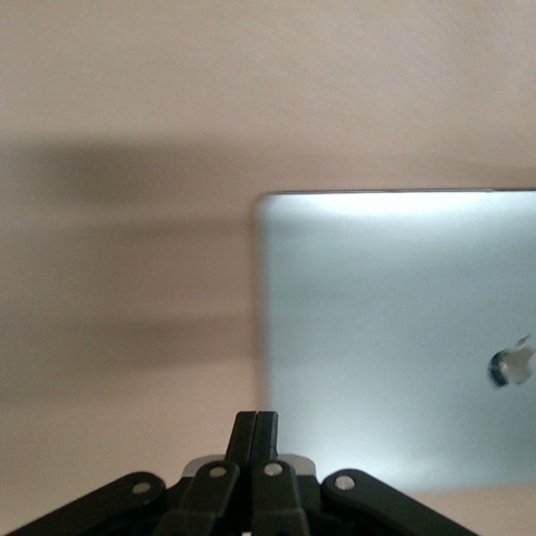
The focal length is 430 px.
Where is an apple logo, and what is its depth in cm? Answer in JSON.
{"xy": [508, 365], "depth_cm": 28.4}
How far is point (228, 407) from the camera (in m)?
0.273
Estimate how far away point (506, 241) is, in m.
0.251
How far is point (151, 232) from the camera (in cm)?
22.5
